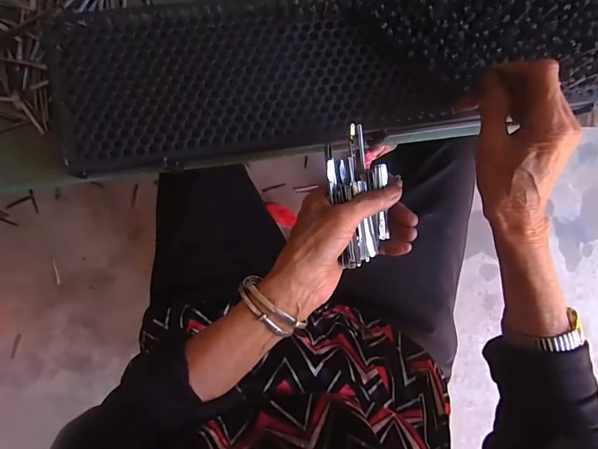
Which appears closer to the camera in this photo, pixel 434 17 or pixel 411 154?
pixel 434 17

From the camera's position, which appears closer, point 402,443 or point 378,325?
point 402,443

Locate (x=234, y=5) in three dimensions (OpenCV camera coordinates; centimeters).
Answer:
(-6.1, -20.8, 33.8)

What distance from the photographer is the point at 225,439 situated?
27.6 cm

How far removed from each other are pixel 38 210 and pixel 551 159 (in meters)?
1.136

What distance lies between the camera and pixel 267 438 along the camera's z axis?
28.7cm

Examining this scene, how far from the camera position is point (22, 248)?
0.984m

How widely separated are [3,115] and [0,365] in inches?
36.47

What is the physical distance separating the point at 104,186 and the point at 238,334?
0.860 m

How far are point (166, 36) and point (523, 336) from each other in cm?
43.5

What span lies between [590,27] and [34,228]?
1189 millimetres

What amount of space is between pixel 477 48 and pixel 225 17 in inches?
9.46

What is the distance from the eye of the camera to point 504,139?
0.930 ft

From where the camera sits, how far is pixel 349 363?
1.228ft

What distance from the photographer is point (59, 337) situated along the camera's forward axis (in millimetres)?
1014

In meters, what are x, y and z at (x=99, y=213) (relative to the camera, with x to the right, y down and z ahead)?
(-0.533, -0.033, 0.991)

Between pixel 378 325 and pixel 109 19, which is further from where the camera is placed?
pixel 378 325

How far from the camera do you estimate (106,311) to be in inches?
39.37

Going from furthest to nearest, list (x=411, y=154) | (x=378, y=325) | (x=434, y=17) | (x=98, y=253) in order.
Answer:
(x=98, y=253), (x=411, y=154), (x=378, y=325), (x=434, y=17)

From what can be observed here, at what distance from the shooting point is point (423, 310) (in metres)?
0.450

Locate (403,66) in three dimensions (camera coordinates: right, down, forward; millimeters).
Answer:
(104, -157, 352)

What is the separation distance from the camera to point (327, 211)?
0.305m

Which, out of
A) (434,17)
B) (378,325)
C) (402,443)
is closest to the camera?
(402,443)
